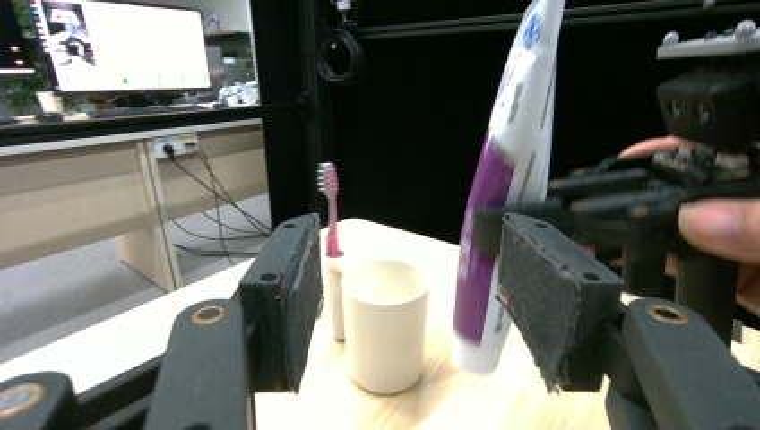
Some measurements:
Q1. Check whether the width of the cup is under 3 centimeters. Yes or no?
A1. no

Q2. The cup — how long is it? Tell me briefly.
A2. Probably 11.4 centimeters.

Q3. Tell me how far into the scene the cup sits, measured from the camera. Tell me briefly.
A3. The cup sits about 30.2 centimeters away.

